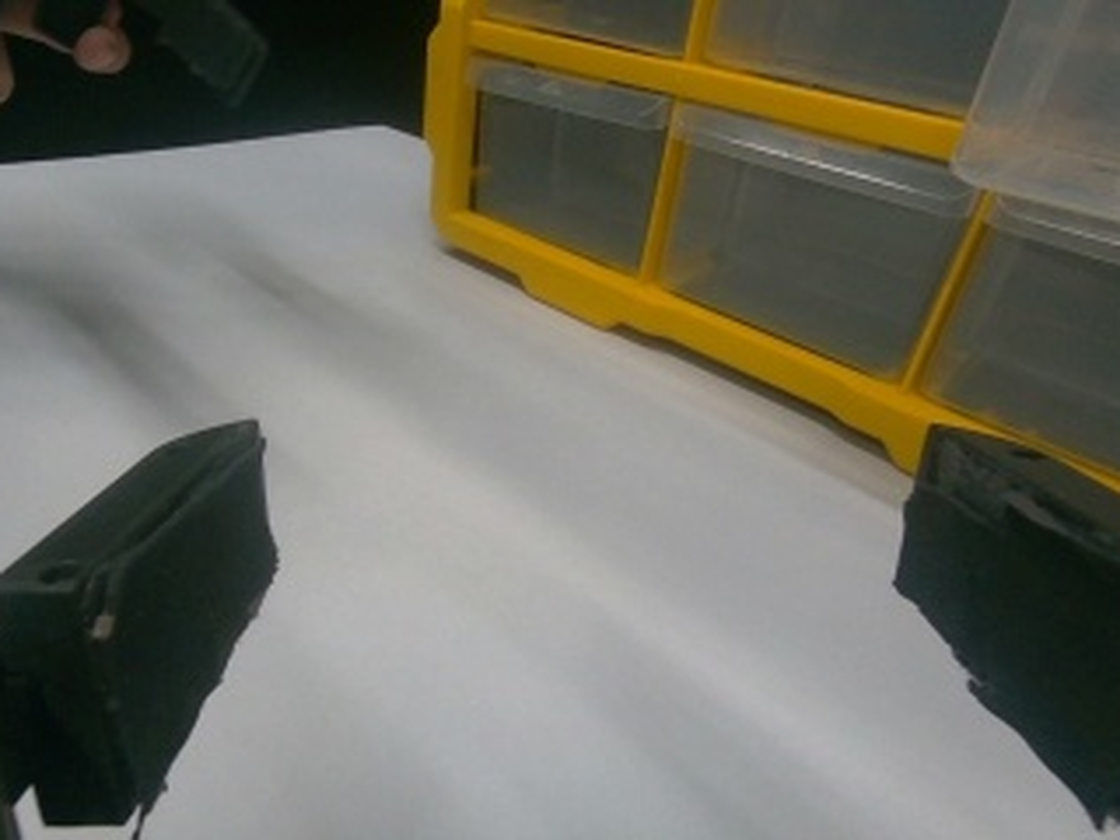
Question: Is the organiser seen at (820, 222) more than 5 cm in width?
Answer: Yes

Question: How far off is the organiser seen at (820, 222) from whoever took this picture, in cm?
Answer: Approx. 28.9 cm

